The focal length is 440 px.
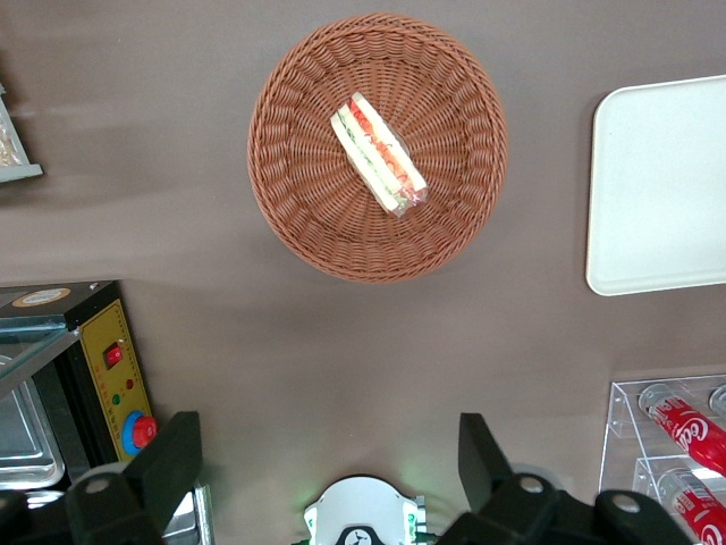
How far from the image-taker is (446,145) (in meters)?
0.530

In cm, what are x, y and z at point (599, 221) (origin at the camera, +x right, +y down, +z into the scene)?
(30.6, -7.4, 57.4)

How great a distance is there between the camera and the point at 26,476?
0.544 meters

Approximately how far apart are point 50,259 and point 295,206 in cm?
34.9

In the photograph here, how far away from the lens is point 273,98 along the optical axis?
48.1 cm

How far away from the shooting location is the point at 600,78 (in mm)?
517

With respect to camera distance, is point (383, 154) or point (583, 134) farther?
point (583, 134)

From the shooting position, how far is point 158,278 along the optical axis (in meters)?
0.602

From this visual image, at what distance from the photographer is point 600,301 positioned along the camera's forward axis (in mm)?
613

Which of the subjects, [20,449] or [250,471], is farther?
[250,471]

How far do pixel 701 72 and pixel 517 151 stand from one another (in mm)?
224

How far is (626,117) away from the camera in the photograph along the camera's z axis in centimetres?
53.0

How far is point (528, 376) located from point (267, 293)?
40.1 cm

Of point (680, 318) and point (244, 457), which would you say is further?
point (244, 457)

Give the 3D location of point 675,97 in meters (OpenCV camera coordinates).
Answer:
(0.370, -0.217, 0.523)

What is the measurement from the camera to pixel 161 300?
0.613m

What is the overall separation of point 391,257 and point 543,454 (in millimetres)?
425

